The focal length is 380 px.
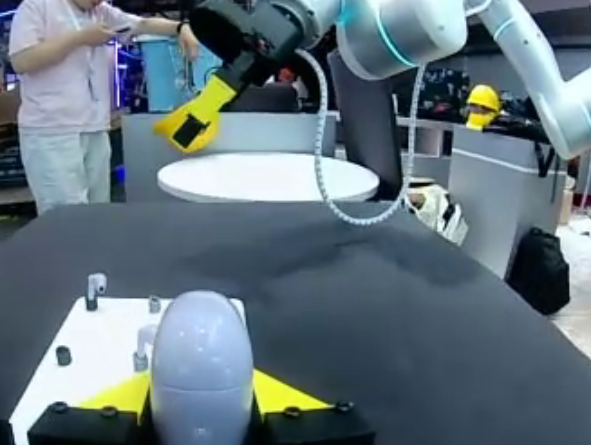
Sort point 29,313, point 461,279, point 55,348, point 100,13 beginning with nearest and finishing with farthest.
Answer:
point 55,348, point 29,313, point 461,279, point 100,13

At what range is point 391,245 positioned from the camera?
0.53 meters

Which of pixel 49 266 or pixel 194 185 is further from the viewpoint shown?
pixel 194 185

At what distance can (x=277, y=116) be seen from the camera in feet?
4.59

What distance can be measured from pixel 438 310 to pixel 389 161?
0.77 metres

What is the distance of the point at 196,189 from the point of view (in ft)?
2.81

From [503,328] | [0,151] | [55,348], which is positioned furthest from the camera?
[0,151]

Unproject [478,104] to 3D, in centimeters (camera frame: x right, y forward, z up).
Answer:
(109.3, 195.9, 66.3)

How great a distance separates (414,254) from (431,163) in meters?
2.12

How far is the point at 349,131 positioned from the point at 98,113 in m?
0.92

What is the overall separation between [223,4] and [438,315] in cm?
38.4

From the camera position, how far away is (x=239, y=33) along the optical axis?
14.24 inches

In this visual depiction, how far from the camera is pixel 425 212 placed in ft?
4.59

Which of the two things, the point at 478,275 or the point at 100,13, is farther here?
the point at 100,13

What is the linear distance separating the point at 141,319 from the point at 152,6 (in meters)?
6.24

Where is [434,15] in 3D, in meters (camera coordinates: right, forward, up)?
(0.171, 0.366, 0.227)

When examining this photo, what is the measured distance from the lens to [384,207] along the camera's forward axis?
0.70m

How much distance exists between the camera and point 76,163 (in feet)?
3.54

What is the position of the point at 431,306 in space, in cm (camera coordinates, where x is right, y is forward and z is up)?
(14.3, 37.1, -8.4)

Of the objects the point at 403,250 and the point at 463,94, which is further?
the point at 463,94

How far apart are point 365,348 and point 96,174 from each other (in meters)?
1.23

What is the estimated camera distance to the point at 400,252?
50.9cm

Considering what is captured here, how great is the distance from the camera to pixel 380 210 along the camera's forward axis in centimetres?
68.4
